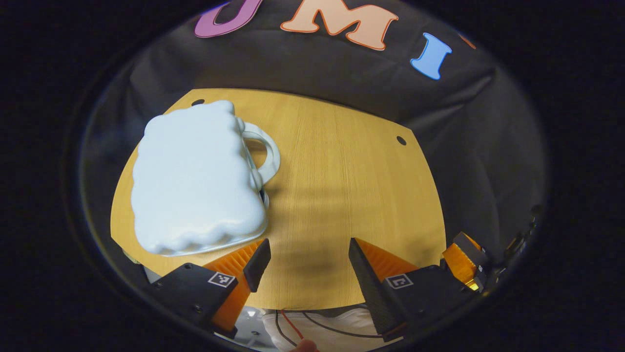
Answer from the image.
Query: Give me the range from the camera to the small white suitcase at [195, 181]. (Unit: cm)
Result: about 15.7 cm
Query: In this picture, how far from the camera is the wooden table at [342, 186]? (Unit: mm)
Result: about 381 mm
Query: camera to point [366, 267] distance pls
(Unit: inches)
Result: about 3.5 in
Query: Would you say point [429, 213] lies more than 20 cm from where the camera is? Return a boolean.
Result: true
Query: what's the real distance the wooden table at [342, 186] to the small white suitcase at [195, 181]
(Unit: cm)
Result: about 31.4 cm
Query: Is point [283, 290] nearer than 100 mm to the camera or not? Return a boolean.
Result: false
